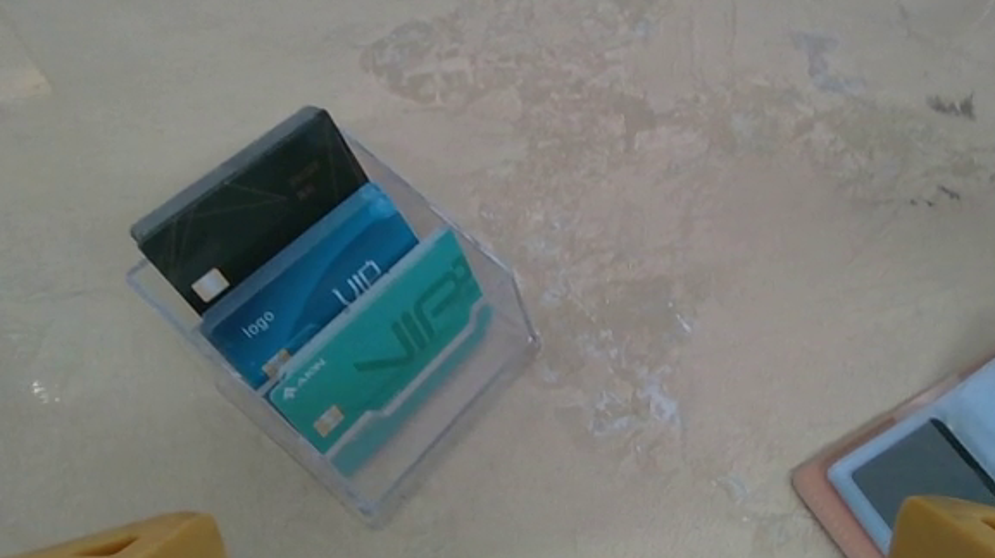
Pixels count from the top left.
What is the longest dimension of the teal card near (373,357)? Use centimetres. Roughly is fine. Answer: 9 cm.
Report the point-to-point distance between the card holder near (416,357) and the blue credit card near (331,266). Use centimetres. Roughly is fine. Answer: 5 cm.
